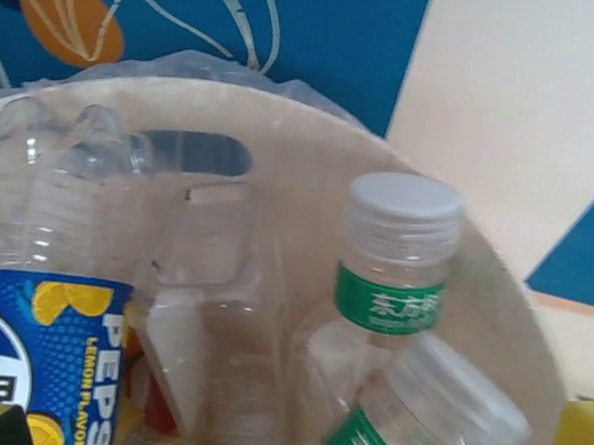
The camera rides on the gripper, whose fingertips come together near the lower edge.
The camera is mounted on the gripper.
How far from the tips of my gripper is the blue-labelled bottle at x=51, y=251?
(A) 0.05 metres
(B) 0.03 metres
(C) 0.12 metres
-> (C) 0.12 metres
